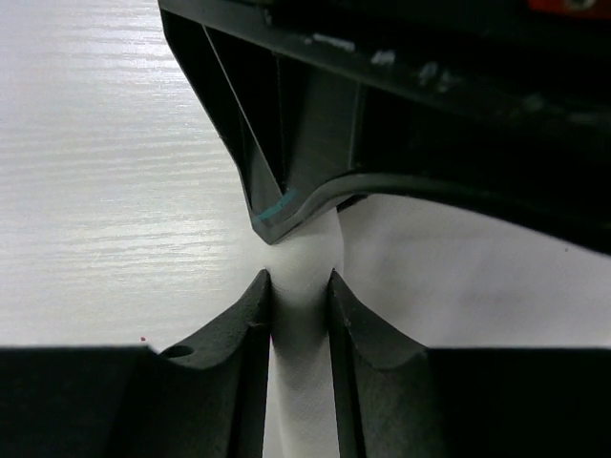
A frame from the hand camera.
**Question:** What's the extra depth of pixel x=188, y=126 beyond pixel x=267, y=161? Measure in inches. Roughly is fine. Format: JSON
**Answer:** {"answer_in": 2}

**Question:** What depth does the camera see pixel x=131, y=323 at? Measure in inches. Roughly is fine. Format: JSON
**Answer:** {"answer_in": 6}

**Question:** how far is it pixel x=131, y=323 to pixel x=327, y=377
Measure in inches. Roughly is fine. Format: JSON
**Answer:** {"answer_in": 3}

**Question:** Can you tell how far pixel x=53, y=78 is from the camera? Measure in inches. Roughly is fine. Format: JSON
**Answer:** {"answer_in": 6}

